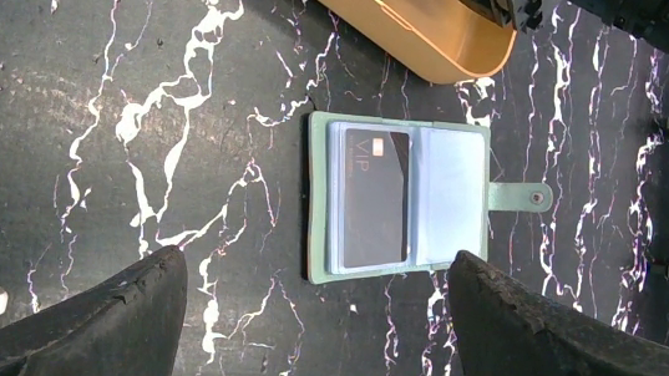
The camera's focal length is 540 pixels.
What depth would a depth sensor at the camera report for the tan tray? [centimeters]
38.8 cm
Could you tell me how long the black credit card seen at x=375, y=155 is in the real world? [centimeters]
8.5 cm
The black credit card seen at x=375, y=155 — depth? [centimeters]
34.2 cm
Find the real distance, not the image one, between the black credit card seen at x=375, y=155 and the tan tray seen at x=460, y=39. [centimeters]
11.9 cm
